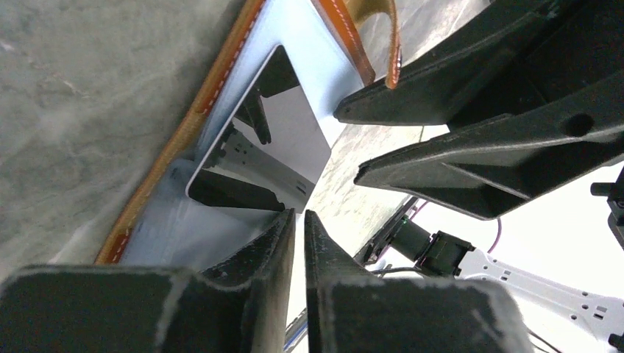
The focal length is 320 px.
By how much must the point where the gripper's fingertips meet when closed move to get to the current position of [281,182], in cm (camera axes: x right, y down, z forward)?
(-0.7, -1.6, -1.3)

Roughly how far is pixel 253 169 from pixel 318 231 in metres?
0.033

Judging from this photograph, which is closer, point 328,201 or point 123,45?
point 123,45

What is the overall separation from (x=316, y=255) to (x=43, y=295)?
2.56 inches

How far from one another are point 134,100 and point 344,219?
0.248 metres

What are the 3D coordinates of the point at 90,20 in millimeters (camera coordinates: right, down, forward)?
(-44, -32, 63)

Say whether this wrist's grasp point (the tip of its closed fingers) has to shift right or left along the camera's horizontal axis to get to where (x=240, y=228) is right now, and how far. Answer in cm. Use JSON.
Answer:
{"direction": "left", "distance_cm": 2.2}

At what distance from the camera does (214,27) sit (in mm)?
85

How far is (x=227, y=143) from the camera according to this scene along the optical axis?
10.3 centimetres

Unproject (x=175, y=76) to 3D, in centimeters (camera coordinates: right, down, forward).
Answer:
(-3.6, -2.7, 8.4)

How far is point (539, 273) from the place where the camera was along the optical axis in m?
0.726

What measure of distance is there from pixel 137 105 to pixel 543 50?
0.545 feet

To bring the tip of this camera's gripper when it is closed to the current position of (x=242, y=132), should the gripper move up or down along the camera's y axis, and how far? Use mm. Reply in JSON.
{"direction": "up", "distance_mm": 33}

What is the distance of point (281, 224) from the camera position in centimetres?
11.9

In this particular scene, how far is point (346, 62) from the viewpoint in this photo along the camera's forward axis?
14.2 centimetres

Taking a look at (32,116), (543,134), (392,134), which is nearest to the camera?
(32,116)

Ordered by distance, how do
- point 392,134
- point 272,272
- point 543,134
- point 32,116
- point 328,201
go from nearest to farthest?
point 32,116 < point 272,272 < point 543,134 < point 328,201 < point 392,134

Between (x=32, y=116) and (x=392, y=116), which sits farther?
(x=392, y=116)

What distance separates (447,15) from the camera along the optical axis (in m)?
0.224

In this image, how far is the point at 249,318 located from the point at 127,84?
61 mm

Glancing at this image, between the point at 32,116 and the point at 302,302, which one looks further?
the point at 302,302

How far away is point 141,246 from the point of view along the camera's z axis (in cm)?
9.9

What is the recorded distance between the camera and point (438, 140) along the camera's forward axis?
0.130 m

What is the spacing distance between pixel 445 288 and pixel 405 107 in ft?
0.458

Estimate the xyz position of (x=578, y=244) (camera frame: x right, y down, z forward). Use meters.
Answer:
(0.559, 0.138, 0.655)

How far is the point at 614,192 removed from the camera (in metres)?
0.201

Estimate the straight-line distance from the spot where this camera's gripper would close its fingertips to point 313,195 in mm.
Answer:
61
